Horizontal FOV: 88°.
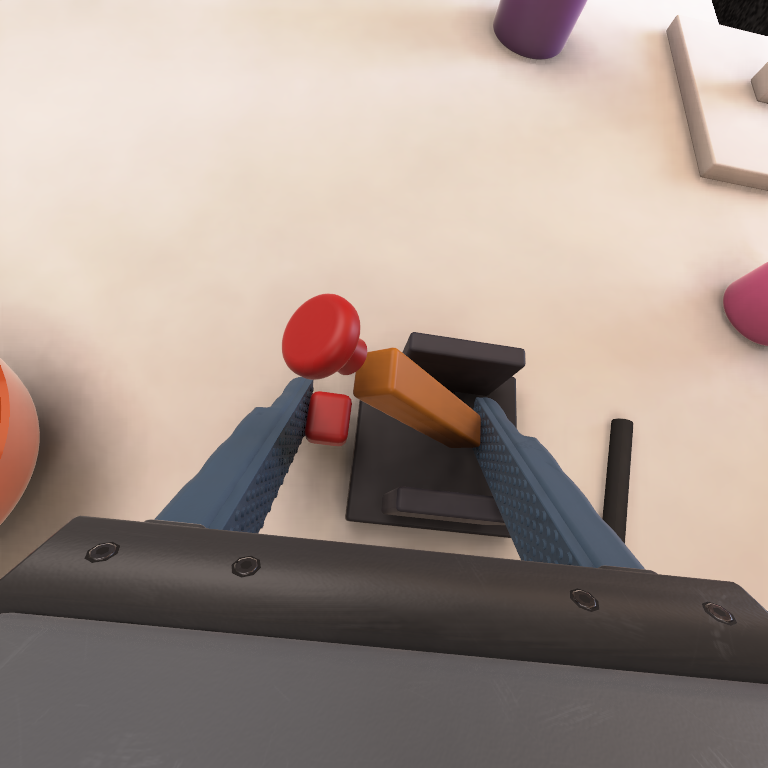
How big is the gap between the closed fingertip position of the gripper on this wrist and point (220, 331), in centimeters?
11.4

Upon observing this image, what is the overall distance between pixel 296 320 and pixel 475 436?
4.06 inches

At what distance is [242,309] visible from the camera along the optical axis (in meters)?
0.24

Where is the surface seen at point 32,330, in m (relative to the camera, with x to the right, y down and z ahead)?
(-0.195, -0.030, 0.220)

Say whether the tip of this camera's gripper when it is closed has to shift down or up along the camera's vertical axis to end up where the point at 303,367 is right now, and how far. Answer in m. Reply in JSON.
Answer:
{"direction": "up", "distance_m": 0.017}

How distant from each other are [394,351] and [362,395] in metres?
0.02

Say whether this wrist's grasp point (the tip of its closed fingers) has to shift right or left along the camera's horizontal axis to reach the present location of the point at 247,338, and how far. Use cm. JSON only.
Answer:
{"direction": "left", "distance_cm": 8.6}

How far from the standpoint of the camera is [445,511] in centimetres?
15.8

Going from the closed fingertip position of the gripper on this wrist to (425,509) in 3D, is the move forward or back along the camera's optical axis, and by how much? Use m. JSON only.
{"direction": "back", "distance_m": 0.051}

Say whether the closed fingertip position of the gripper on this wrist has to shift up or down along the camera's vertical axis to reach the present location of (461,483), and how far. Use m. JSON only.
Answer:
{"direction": "down", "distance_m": 0.039}

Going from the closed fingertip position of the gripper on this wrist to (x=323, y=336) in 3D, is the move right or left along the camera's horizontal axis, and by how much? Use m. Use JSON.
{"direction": "left", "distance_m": 0.020}

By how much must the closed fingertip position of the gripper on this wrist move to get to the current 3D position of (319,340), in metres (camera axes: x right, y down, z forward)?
(-0.021, -0.024, -0.108)

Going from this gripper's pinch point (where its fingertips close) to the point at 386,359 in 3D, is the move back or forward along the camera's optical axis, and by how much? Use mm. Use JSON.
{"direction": "back", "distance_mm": 82}

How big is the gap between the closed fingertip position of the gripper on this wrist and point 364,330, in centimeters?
6.4

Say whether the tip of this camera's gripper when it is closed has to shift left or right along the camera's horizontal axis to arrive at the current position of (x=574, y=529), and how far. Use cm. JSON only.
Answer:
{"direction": "right", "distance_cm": 4.6}

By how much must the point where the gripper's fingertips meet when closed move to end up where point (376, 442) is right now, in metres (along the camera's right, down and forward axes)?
(-0.008, 0.018, 0.002)

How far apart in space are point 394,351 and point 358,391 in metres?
0.02

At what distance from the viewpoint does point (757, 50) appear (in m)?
0.39

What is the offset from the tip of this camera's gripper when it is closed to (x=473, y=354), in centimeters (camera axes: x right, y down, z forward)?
(3.7, -2.7, -2.5)

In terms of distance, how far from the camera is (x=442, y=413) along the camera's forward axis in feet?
0.49
